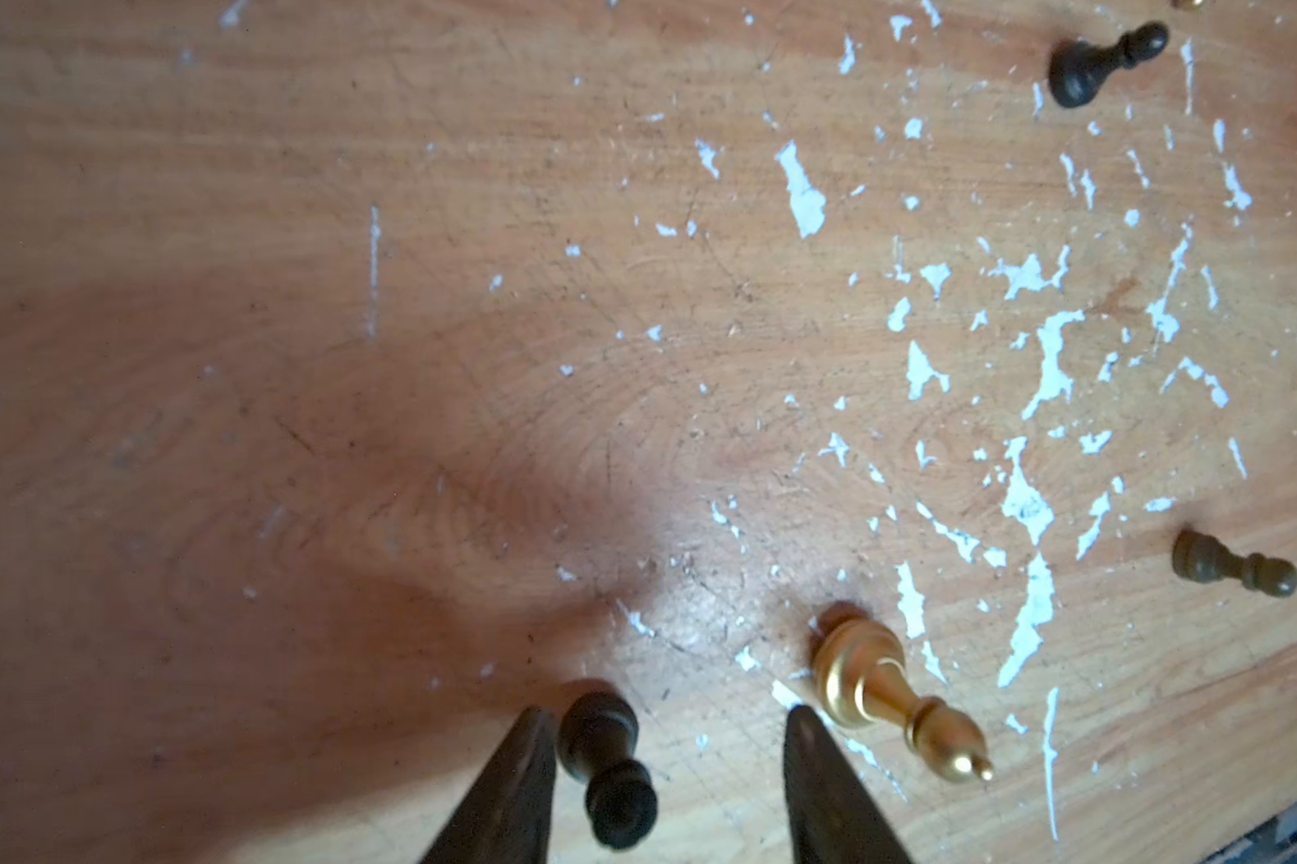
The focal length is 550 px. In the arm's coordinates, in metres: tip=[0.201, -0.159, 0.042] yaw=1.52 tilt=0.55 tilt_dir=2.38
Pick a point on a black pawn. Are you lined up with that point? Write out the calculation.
Black pawn: pixel (604, 768)
Where the gripper would land: (619, 659)
Offset right in the image ≈ -0.007 m
Offset up in the image ≈ -0.012 m
Image right, in the arm's axes = (cos(yaw), sin(yaw)) = (cos(1.52), sin(1.52)) = (0.051, 0.999)
Image up, in the arm's axes = (-sin(yaw), cos(yaw)) = (-0.999, 0.051)
Move = offset right · image right + offset up · image up = -0.007 · (0.051, 0.999) + (-0.012) · (-0.999, 0.051) = (0.012, -0.008) m
Target = tip + move = (0.201, -0.159) + (0.012, -0.008) = (0.213, -0.167) m
Length of the move = √(0.012² + (-0.008)²) = 0.014 m
Lined up (within 0.02 m)? 0.014 < 0.02, so yes
